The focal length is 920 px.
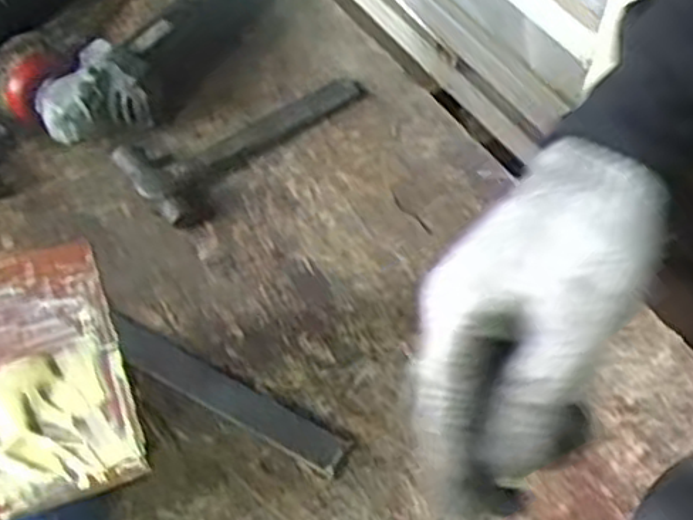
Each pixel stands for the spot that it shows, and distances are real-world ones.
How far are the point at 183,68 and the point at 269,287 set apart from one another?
0.241m

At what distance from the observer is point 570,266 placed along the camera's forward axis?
31.5cm

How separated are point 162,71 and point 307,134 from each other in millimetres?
143

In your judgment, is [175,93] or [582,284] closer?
[582,284]

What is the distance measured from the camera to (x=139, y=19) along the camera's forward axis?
1024mm

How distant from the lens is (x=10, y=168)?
0.856 meters

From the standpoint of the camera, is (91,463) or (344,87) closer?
(91,463)

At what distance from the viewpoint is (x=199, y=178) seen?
0.825 metres

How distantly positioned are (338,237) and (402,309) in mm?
89

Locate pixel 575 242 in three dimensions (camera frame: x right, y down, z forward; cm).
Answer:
(8.0, -0.6, 31.7)

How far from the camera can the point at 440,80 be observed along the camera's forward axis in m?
1.436

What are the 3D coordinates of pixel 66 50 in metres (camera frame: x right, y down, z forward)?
(-0.275, -0.206, 0.918)

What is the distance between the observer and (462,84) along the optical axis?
135.9 centimetres

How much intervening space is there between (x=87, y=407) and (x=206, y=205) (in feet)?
1.106

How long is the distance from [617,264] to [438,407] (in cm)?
8.2

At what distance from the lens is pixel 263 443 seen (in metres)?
0.677

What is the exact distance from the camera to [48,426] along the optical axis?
502 millimetres

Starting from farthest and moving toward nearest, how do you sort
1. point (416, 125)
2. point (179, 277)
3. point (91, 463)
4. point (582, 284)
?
point (416, 125) > point (179, 277) > point (91, 463) > point (582, 284)

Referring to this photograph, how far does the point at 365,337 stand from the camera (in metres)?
0.728

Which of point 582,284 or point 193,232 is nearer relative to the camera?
point 582,284

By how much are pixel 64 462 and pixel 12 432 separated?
3.3cm

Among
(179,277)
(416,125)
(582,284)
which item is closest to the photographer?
(582,284)

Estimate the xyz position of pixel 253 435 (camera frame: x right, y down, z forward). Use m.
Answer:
(-0.067, 0.128, 0.677)
